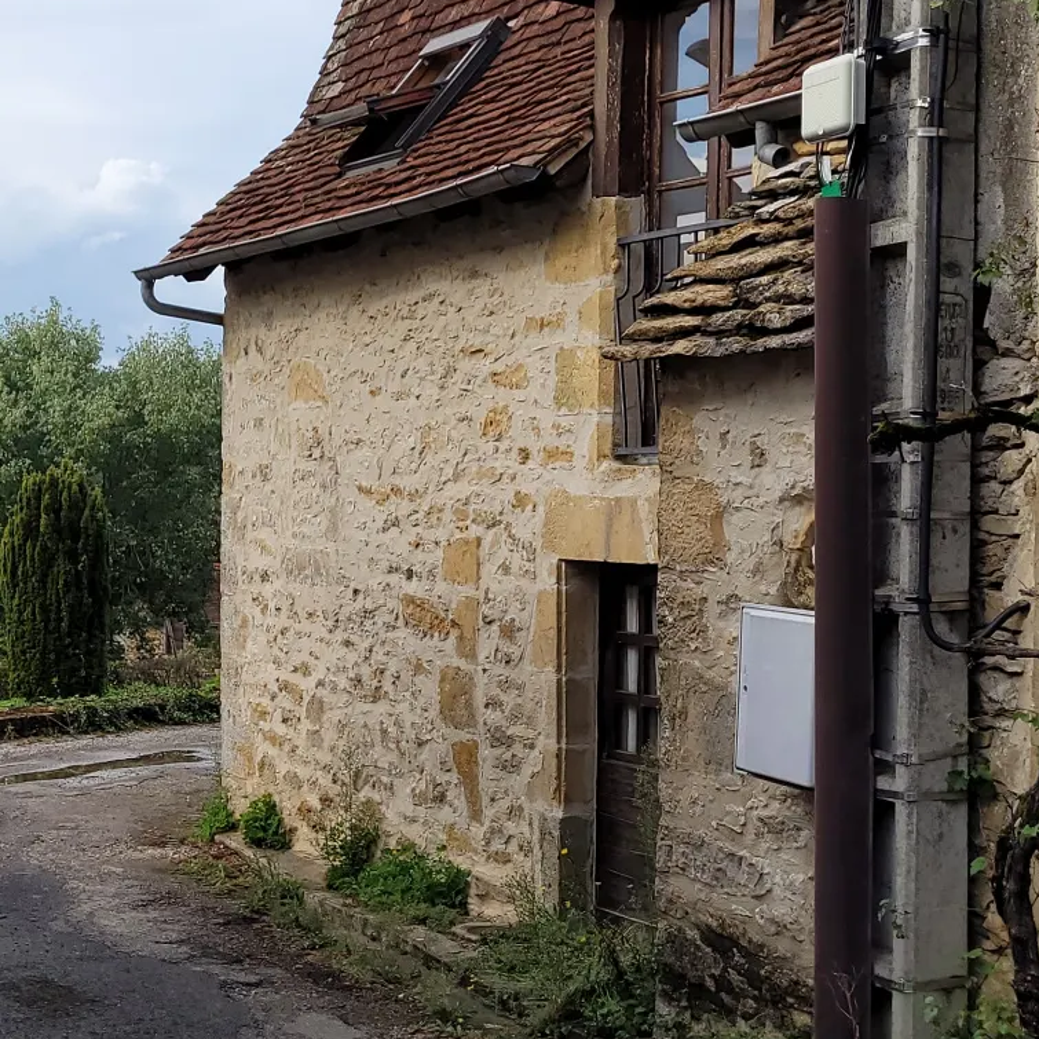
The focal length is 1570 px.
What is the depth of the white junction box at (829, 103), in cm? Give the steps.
Endpoints: (832, 57), (832, 139)
True size ≈ 23.5 cm
Size in the image = 139 − 57 = 82 px
Distance = focal length × true size ÷ size in the image = 1570 × 23.5 ÷ 82 = 449.9 cm
